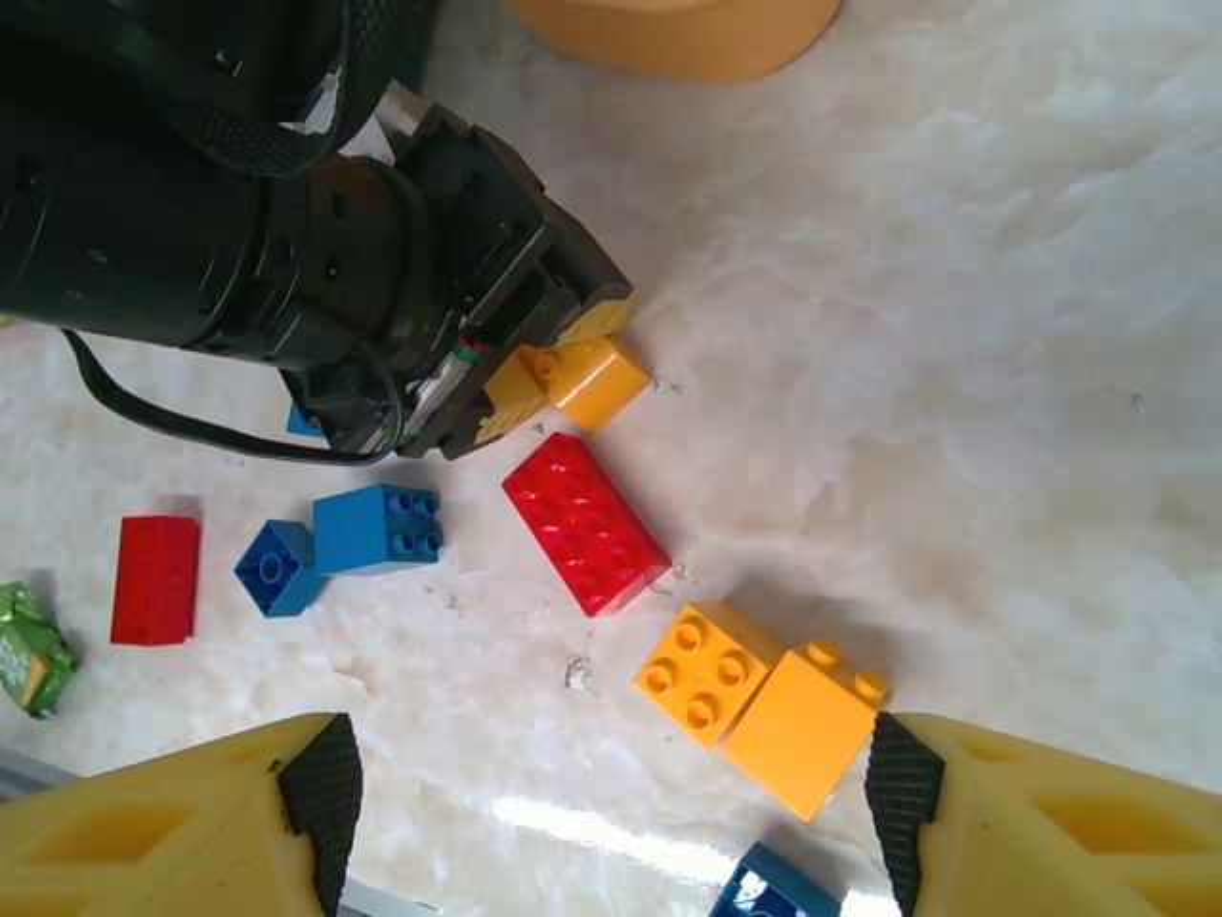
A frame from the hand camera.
Q: If a pointer landed on the red lego at pixel <587, 530> when it was meant for the orange brick at pixel <808, 721>, which direction would correct it, left or right?
A: right
Q: Suppose you trimmed away the right half of the picture. Would most of the orange brick at pixel <808, 721> remain?
A: no
